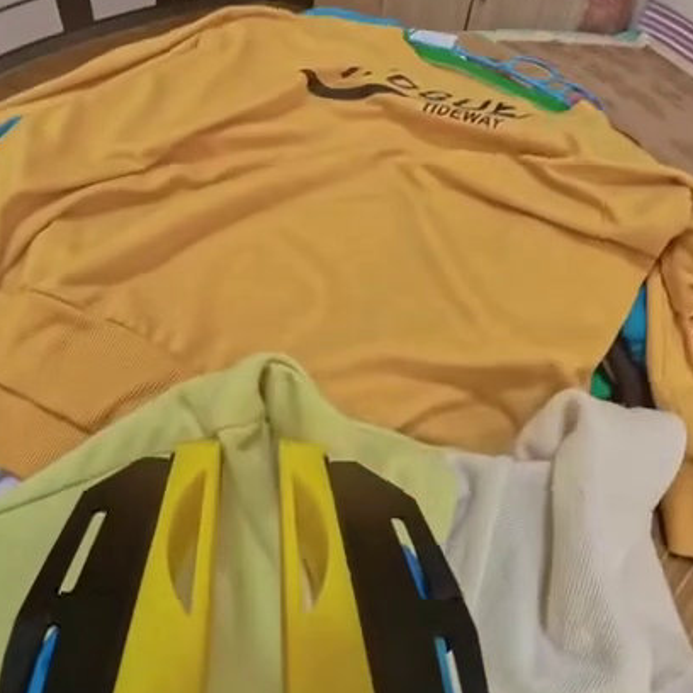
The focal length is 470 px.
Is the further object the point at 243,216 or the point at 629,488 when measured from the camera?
the point at 243,216

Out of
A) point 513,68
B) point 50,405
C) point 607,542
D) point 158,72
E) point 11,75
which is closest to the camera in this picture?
point 607,542

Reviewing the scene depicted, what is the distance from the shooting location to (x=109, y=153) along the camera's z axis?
0.335 metres

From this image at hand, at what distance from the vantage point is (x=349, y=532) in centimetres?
8.7

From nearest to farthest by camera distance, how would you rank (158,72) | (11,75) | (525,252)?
(525,252) → (158,72) → (11,75)

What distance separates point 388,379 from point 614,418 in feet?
0.366

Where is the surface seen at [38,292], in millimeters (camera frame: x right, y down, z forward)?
(-180, -40, 247)

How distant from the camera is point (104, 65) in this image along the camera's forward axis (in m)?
0.437

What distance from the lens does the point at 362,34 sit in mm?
539

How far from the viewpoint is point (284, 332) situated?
9.81 inches

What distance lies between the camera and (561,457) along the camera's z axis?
0.207 metres

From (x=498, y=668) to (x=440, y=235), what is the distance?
0.775 ft

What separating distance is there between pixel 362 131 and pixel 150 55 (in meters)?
0.276

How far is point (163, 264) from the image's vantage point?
0.277 meters

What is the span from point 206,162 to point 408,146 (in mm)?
156

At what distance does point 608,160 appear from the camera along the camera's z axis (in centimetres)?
31.0

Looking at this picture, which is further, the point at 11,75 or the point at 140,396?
the point at 11,75

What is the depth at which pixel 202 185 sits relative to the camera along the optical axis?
35.5cm

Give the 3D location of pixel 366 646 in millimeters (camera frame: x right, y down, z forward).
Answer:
(5, 45, 64)

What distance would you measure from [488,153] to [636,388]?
191mm

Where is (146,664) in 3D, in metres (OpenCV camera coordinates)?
(-0.027, 0.046, 0.054)

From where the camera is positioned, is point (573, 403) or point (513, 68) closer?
point (573, 403)

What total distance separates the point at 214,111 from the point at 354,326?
0.841 ft
